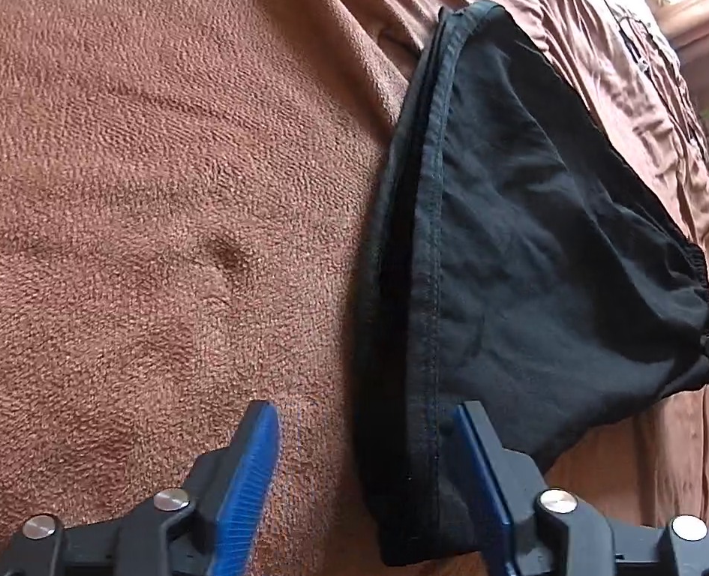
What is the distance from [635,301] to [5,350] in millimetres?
289

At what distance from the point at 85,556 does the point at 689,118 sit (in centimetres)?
115.6

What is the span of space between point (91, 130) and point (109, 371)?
7.3 cm

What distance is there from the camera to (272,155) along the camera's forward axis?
0.159m

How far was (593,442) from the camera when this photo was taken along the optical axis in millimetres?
242

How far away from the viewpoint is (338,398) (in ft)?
0.488

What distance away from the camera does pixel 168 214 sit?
0.130 metres

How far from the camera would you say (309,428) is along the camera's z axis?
5.46 inches

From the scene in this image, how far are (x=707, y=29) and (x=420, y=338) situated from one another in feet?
6.053

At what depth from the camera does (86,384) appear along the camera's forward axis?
0.336 feet

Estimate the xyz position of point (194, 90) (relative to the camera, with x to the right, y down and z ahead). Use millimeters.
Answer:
(-56, -69, 146)

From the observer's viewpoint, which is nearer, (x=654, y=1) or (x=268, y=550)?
(x=268, y=550)

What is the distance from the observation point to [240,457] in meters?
0.089

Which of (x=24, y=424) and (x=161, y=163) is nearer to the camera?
(x=24, y=424)

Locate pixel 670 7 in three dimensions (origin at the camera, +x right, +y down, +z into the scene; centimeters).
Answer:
(114.8, -103.2, 116.5)

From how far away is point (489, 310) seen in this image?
185 mm

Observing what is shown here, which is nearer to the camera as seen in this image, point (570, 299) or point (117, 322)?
point (117, 322)
